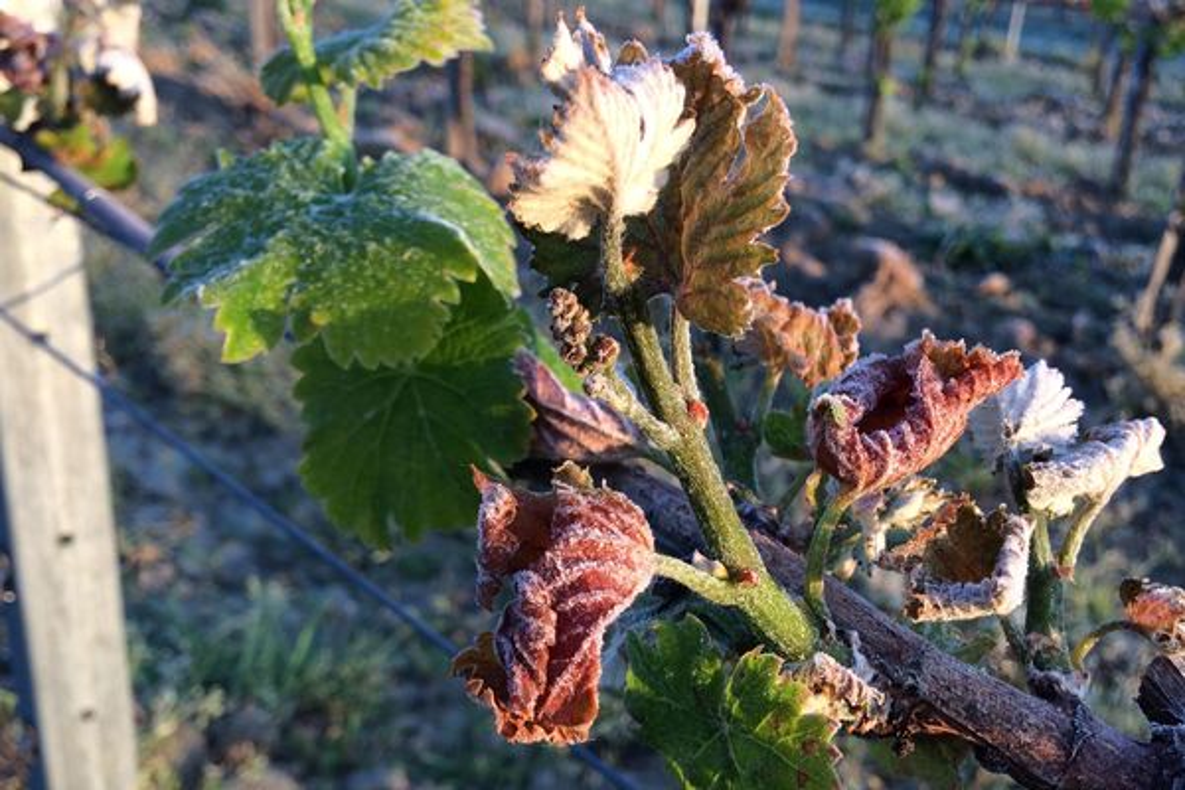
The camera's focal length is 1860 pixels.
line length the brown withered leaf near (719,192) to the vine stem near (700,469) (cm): 5
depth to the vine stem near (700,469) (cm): 34
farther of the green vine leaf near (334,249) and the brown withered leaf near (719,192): green vine leaf
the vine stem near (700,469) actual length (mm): 87
